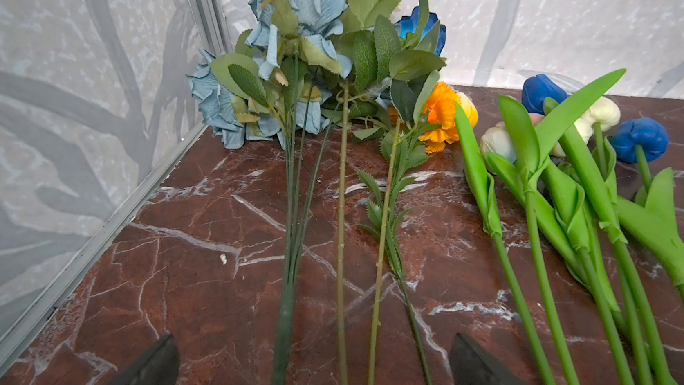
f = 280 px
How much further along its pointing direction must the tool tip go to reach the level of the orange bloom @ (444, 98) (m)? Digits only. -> 0.198
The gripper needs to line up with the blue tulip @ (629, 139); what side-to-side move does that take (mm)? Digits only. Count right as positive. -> +284
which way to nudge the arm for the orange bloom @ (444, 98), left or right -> right
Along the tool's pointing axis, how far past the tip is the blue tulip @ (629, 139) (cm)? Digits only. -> 17.4
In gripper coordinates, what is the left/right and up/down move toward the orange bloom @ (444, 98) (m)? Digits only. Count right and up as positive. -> [+0.123, +0.048]
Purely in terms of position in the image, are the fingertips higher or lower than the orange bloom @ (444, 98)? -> lower
